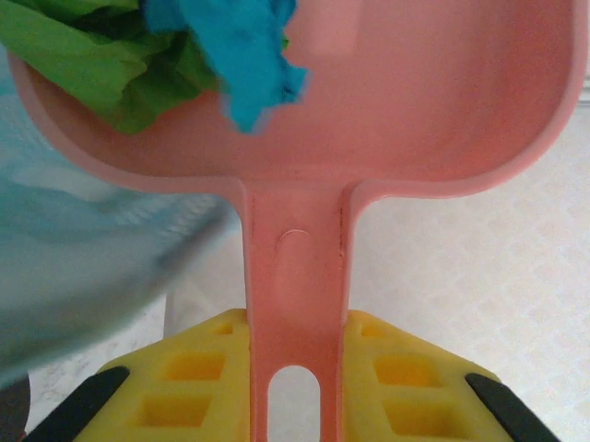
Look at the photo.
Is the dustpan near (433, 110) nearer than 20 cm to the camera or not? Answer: Yes
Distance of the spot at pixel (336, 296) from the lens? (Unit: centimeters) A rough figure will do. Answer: About 9 cm
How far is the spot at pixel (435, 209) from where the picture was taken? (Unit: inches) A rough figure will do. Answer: About 23 in
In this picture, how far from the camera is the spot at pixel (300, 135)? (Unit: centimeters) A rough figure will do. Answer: About 12 cm
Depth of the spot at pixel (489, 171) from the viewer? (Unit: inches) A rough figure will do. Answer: About 3 in
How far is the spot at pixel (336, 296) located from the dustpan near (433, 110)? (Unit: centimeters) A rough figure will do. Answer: About 7 cm
